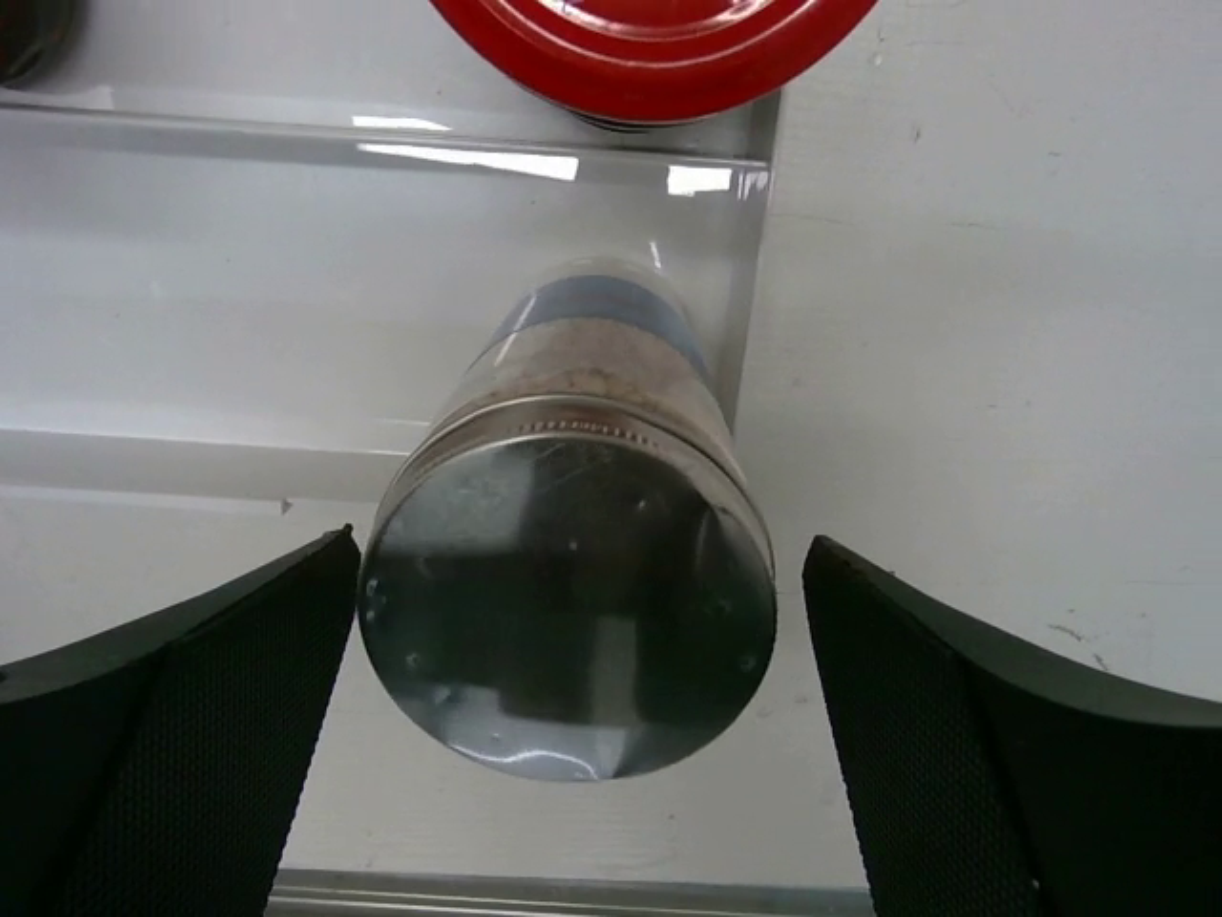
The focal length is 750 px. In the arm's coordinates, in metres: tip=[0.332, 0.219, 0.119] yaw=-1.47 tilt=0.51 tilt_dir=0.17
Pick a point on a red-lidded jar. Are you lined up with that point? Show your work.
Red-lidded jar: pixel (621, 62)
Where the gripper would land: (579, 553)
Offset right in the picture: about 0.008 m
Offset up in the picture: about 0.083 m
Picture right, in the arm's axes = (cos(yaw), sin(yaw)) = (cos(-1.47), sin(-1.47)) = (0.101, -0.995)
Picture up, in the arm's axes = (-sin(yaw), cos(yaw)) = (0.995, 0.101)
Move = offset right * picture right + offset up * picture up = 0.008 * (0.101, -0.995) + 0.083 * (0.995, 0.101) = (0.083, 0.000) m
New position = tip + move = (0.332, 0.219) + (0.083, 0.000) = (0.415, 0.219) m
Distance to move = sqrt(0.083^2 + 0.000^2) = 0.083 m
Lined up (within 0.02 m)? 0.083 >= 0.02, so no
